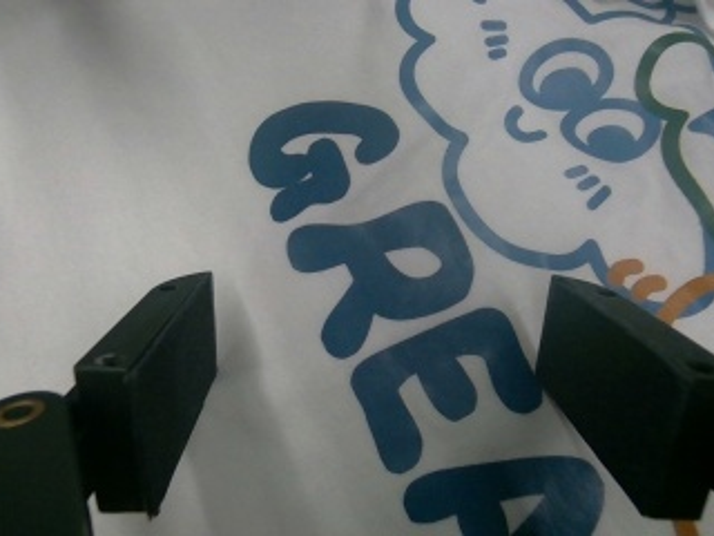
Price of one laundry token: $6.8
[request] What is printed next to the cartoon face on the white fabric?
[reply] Large blue letters are printed next to the cartoon face.
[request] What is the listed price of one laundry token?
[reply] $6.8
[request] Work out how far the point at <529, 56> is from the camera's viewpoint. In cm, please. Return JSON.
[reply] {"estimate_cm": 13.9}
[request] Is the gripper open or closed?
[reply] Open
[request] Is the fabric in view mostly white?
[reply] Yes, the fabric is mostly white.
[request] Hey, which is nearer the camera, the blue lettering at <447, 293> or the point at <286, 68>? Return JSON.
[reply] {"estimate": "blue lettering at <447, 293>"}
